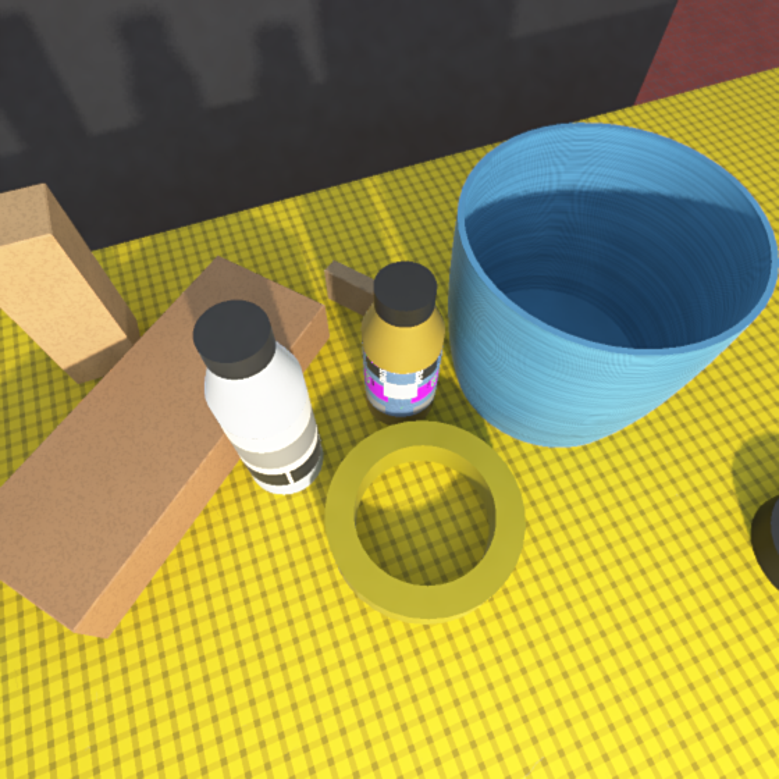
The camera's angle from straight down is 29 deg.
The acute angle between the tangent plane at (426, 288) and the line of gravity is 90 deg.
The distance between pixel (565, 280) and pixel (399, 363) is 17.0 centimetres.
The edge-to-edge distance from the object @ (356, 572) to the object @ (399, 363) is 0.8 centimetres.
